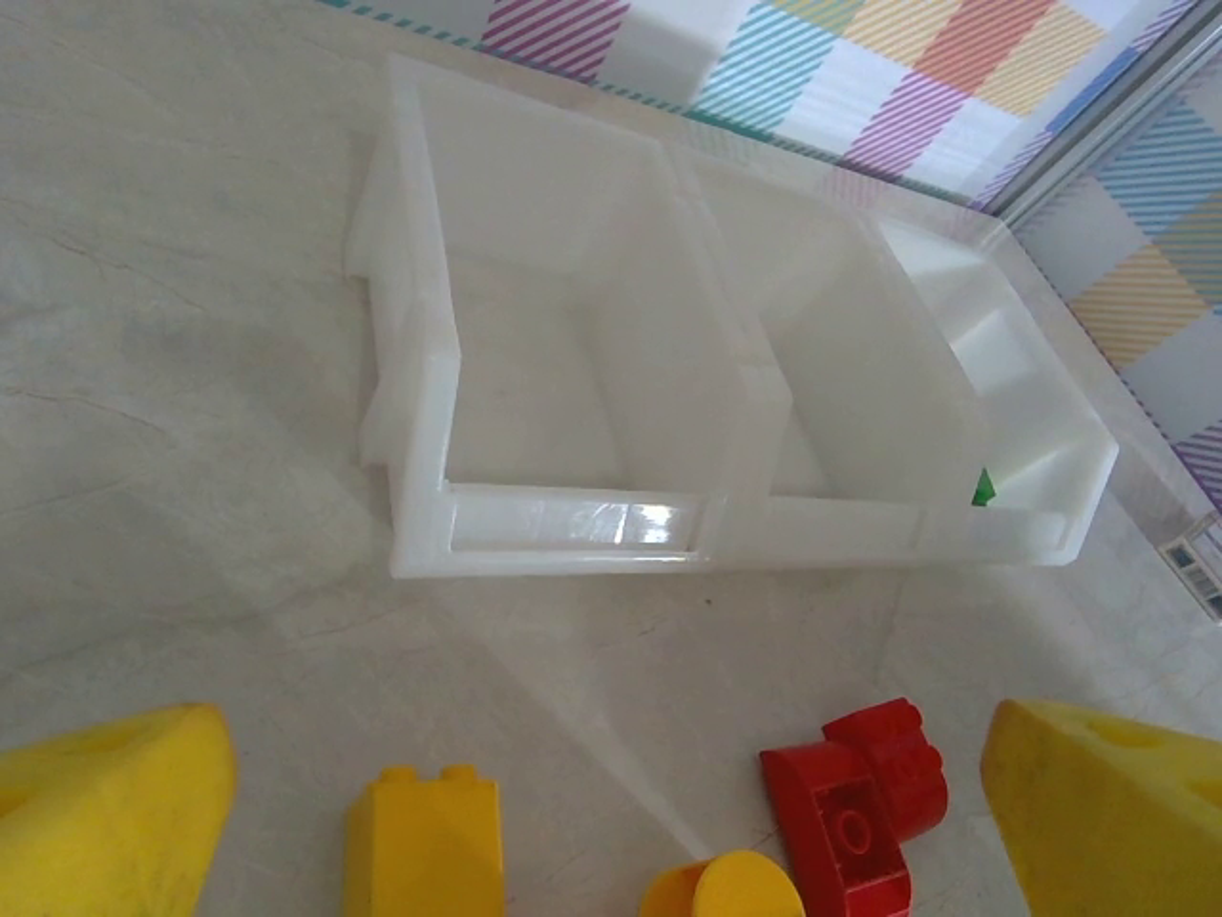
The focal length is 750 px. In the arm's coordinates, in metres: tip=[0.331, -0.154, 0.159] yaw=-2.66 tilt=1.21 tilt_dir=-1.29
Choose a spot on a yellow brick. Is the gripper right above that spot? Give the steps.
Yellow brick: at (424, 841)
Spot straight below the gripper: (376, 897)
Error right in the picture ≈ 0.009 m
Error up in the picture ≈ 0.012 m
Picture right, in the arm's axes = (cos(yaw), sin(yaw)) = (cos(-2.66), sin(-2.66)) = (-0.886, -0.463)
Picture up, in the arm's axes = (-sin(yaw), cos(yaw)) = (0.463, -0.886)
Move = error right × picture right + error up × picture up = 0.009 × (-0.886, -0.463) + 0.012 × (0.463, -0.886) = (-0.002, -0.015) m
New position = tip + move = (0.331, -0.154) + (-0.002, -0.015) = (0.329, -0.169) m
Length of the move = √((-0.002)² + (-0.015)²) = 0.015 m
Lined up (within 0.02 m)? 0.015 < 0.02, so yes
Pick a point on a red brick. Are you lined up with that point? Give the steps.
Red brick: at (862, 793)
Spot straight below the gripper: (376, 897)
Error right in the picture ≈ 0.163 m
Error up in the picture ≈ 0.046 m
Picture right, in the arm's axes = (cos(yaw), sin(yaw)) = (cos(-2.66), sin(-2.66)) = (-0.886, -0.463)
Picture up, in the arm's axes = (-sin(yaw), cos(yaw)) = (0.463, -0.886)
Move = error right × picture right + error up × picture up = 0.163 × (-0.886, -0.463) + 0.046 × (0.463, -0.886) = (-0.123, -0.116) m
New position = tip + move = (0.331, -0.154) + (-0.123, -0.116) = (0.208, -0.270) m
Length of the move = √((-0.123)² + (-0.116)²) = 0.169 m
Lined up (within 0.02 m)? 0.169 ≥ 0.02, so no
